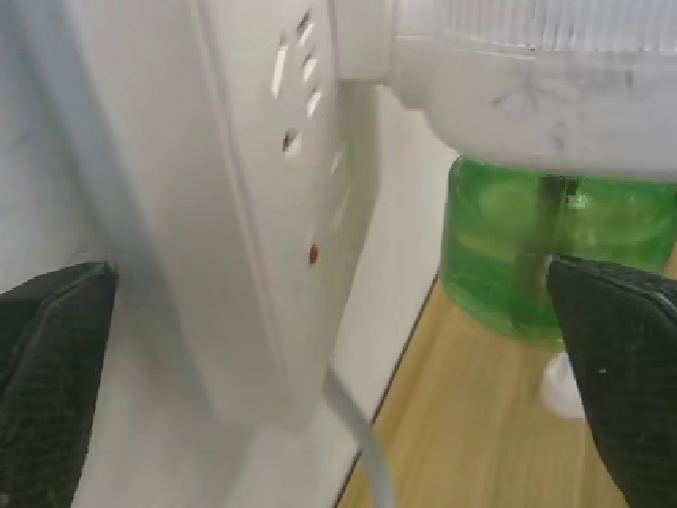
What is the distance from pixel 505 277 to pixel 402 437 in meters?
0.218

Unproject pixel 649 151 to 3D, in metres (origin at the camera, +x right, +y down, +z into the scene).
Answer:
(0.041, -0.014, 0.087)

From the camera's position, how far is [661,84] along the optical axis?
80mm

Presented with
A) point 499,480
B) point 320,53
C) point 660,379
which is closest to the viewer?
point 660,379

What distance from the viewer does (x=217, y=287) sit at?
0.091 metres

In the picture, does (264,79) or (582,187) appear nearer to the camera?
(264,79)

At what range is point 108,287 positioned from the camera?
8.7 centimetres

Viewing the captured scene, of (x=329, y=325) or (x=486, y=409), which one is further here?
(x=486, y=409)

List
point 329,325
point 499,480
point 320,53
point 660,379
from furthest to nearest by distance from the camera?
point 499,480, point 329,325, point 320,53, point 660,379

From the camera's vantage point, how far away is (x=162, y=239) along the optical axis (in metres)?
0.086

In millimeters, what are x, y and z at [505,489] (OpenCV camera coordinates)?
(76, 108, 299)

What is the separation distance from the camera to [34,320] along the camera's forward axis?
69 mm

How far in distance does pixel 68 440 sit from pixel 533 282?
84 millimetres

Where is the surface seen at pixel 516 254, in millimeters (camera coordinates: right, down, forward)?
(32, 0, 119)

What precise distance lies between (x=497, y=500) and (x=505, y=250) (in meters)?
0.212

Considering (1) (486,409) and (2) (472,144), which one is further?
(1) (486,409)

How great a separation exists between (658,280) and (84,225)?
8.3 cm

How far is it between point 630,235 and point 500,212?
0.073ft

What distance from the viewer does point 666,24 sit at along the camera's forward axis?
7.6cm

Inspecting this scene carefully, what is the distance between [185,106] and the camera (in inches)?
2.85

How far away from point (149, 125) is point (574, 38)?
0.054m

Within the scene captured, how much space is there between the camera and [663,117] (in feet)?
0.273

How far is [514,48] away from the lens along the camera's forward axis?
8.2 cm
